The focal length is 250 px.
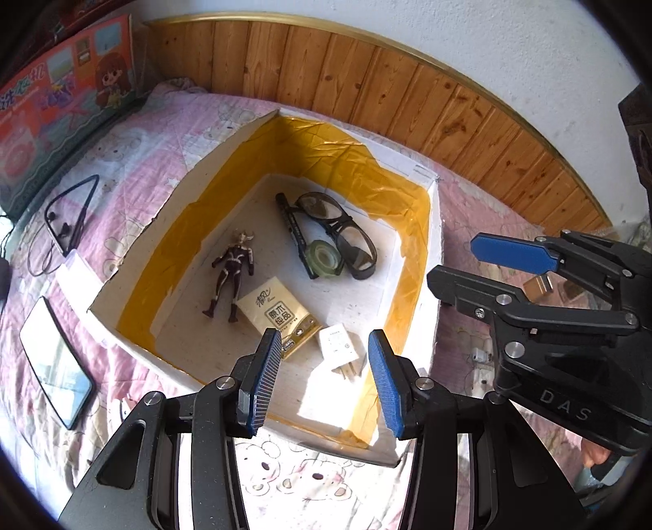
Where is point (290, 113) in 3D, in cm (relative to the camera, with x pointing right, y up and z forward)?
(-3.9, 19.4, 26.8)

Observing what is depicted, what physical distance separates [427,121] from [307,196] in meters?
0.354

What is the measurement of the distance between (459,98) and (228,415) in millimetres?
599

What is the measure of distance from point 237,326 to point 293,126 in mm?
249

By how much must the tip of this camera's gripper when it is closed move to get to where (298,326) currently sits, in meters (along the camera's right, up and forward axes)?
(-0.023, -0.020, 0.109)

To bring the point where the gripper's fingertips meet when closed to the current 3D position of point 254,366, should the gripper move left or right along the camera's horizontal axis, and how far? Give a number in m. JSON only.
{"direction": "left", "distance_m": 0.025}

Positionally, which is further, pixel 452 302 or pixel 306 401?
pixel 306 401

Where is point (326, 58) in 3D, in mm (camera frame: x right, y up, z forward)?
(8, 434, 381)

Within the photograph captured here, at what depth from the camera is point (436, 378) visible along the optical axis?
10.57 inches

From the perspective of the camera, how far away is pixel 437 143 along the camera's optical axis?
1.600ft

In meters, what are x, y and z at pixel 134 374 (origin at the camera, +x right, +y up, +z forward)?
(-0.196, -0.109, 0.191)

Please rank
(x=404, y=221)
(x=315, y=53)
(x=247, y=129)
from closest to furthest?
1. (x=247, y=129)
2. (x=404, y=221)
3. (x=315, y=53)

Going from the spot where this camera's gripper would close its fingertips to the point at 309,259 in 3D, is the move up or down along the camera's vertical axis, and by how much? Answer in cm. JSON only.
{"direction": "up", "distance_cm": 4.7}

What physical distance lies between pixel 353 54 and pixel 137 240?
502mm

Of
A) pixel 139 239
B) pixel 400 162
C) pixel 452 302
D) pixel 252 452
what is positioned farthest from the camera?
pixel 400 162

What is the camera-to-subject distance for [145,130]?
14.43 inches

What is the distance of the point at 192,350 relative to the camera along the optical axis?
223 millimetres

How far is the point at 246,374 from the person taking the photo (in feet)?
0.271

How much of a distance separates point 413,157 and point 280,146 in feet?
1.049

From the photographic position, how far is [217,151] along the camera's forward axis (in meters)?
0.209

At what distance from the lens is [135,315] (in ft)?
0.550

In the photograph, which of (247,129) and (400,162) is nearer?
(247,129)

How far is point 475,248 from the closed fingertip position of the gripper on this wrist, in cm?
11.0

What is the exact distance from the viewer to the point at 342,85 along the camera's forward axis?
0.429 metres

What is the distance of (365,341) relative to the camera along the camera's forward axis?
275 millimetres

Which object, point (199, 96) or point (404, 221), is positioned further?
point (199, 96)

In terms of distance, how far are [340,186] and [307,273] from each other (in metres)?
0.139
